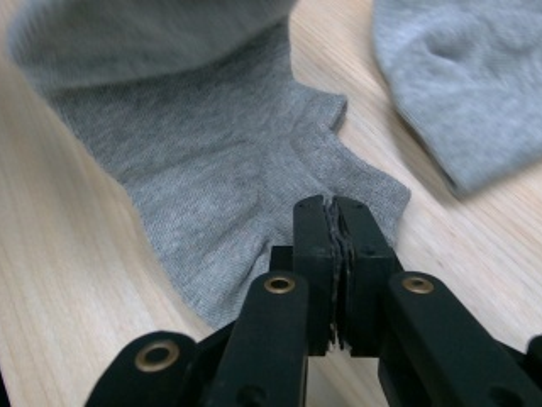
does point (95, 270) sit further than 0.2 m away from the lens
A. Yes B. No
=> B
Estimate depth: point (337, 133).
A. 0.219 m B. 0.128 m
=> B
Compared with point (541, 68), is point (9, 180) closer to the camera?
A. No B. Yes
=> A
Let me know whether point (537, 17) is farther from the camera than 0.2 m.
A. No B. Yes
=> A
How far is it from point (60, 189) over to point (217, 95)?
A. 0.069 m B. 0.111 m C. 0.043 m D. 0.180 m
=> A
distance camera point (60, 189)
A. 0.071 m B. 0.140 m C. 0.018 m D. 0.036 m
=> B
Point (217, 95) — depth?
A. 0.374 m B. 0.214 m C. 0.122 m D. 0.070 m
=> C
